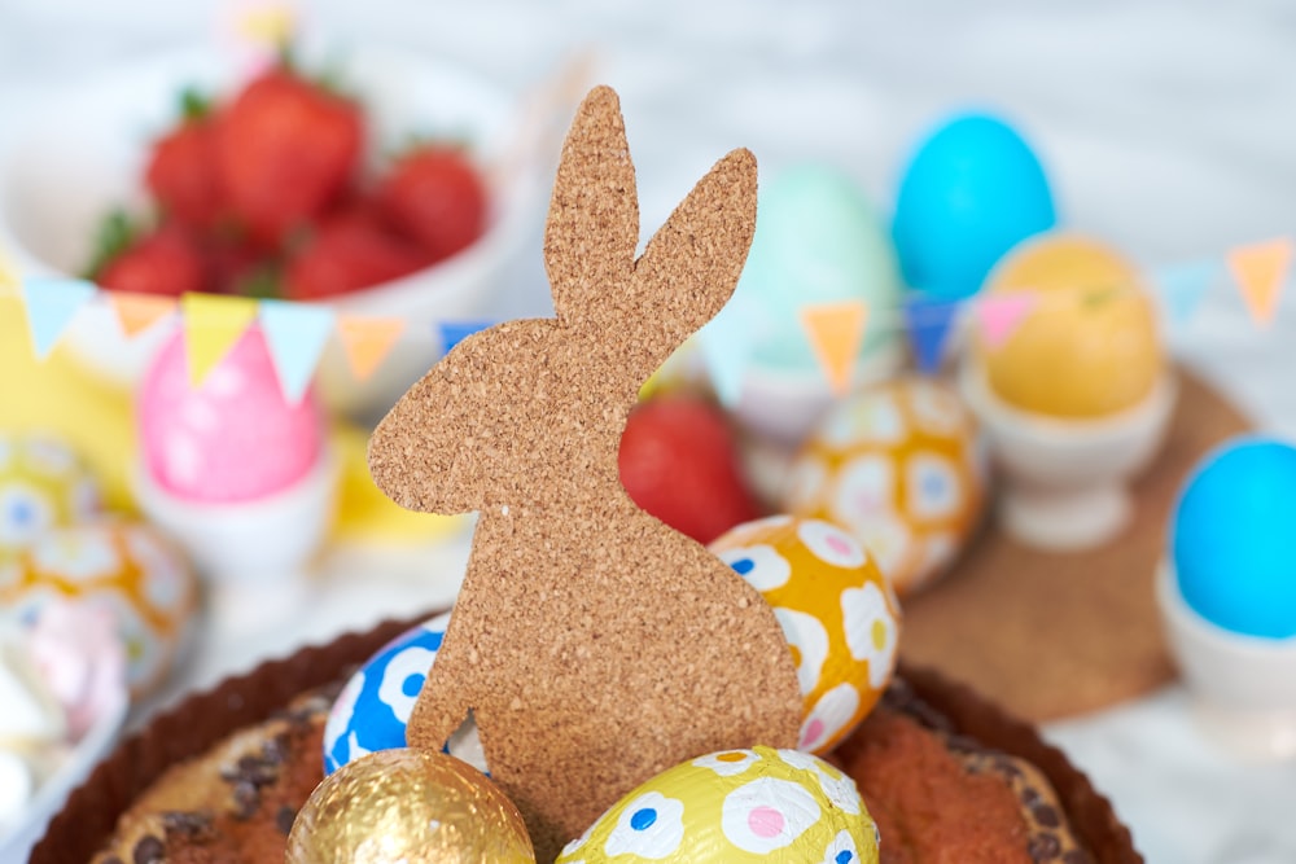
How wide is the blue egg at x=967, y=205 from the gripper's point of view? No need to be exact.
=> 2 inches
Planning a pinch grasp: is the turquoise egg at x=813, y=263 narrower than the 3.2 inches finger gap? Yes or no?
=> Yes
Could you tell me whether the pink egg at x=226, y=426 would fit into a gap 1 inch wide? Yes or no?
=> No
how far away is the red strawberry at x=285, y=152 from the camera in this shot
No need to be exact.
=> 25 inches
